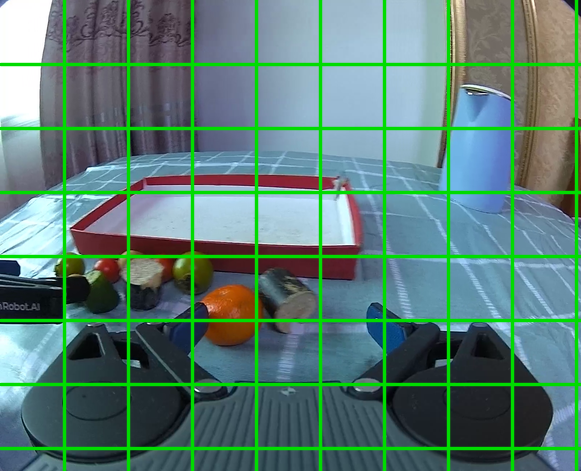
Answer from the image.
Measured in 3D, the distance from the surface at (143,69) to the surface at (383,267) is 125.6 centimeters.
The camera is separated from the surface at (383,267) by 25.6 centimeters.
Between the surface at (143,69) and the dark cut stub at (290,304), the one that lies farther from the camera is the surface at (143,69).
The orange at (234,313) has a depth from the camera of 16.0 centimeters.
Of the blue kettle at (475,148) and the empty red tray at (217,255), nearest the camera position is the empty red tray.
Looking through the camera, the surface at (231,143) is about 135.4 centimeters away.
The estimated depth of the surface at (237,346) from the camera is 17.1 centimeters.
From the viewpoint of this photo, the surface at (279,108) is 117.6 centimeters away.
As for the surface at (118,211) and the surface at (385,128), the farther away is the surface at (385,128).
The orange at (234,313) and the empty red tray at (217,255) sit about 8.9 centimeters from each other.
